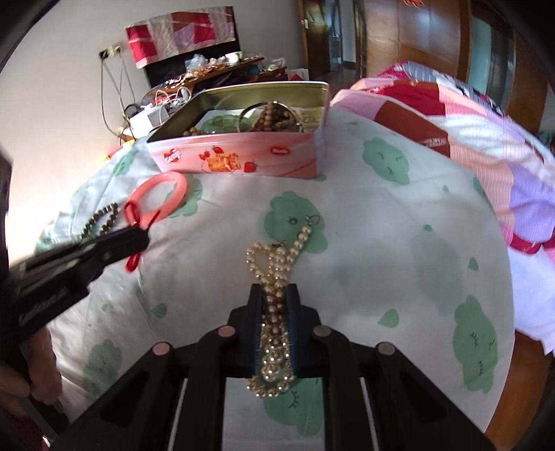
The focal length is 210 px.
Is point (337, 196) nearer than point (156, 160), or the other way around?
point (337, 196)

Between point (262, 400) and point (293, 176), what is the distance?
0.177 metres

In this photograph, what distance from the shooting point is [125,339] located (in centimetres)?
11.7

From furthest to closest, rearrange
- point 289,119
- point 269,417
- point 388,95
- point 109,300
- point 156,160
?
point 388,95, point 156,160, point 289,119, point 109,300, point 269,417

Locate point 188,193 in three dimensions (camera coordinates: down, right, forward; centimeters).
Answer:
(-4.3, -8.3, 20.0)

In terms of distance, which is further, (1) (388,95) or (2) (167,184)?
(1) (388,95)

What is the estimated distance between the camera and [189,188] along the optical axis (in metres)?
0.205

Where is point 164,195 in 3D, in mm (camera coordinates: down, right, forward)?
(-45, -115, 206)

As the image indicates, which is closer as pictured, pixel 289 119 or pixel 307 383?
pixel 307 383

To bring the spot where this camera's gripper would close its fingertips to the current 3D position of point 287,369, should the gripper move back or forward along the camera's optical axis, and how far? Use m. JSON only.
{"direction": "back", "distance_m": 0.032}

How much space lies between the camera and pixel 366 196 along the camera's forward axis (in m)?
0.163

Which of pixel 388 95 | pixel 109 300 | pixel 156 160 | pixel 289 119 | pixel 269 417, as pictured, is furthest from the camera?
pixel 388 95

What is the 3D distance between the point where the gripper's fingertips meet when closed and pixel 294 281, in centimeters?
1.6

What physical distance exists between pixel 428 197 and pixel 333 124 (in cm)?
15.2

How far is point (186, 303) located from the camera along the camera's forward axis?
5.18 inches

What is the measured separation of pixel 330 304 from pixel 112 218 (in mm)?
236

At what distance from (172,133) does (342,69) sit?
4250mm

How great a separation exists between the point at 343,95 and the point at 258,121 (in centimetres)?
41.4

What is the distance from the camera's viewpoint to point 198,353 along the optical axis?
0.205 ft

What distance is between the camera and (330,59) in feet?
8.578

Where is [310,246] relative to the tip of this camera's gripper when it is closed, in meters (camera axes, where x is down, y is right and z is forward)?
(-0.030, 0.026, 0.015)

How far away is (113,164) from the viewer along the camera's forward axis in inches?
10.62

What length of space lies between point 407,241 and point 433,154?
4.91 inches

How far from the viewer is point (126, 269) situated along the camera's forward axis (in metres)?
0.155

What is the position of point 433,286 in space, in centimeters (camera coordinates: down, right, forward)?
(3.2, 10.6, 10.7)

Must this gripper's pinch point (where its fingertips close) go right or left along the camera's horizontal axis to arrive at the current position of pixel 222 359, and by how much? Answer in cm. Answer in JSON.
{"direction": "left", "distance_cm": 1.8}

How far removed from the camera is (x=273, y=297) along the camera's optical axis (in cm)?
12.0
